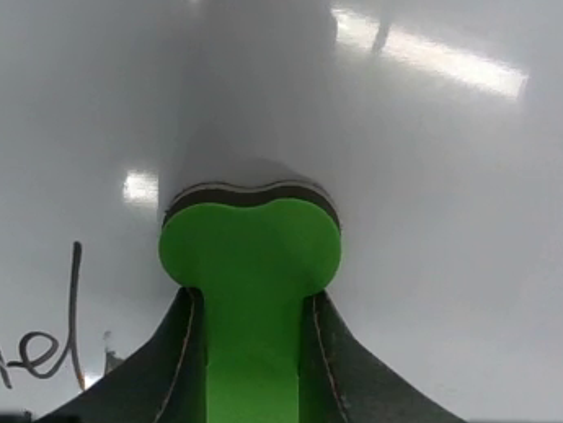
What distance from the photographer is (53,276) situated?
158 millimetres

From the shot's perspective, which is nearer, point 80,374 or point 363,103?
point 363,103

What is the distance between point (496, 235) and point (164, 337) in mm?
88

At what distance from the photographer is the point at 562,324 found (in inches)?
6.72

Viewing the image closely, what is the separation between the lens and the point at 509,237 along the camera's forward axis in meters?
0.160

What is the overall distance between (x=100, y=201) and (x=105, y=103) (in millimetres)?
24

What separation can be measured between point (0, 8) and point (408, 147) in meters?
0.095

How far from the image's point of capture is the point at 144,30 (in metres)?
0.137

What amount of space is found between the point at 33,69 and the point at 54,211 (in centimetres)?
3.4

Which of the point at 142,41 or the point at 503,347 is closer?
the point at 142,41

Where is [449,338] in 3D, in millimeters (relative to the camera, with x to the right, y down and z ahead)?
(45, 34, 170)

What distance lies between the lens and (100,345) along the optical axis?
166mm

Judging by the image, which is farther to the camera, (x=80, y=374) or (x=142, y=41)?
(x=80, y=374)

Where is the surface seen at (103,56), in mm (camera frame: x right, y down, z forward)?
(-39, -34, 138)

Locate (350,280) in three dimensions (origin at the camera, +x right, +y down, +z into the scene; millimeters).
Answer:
(17, 17, 162)

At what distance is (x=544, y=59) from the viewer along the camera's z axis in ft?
0.473

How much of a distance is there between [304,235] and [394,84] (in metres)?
0.040

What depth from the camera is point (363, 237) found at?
158 mm

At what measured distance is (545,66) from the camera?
14.5cm

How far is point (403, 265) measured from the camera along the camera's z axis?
16.1 cm

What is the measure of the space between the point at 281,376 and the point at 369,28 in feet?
0.264
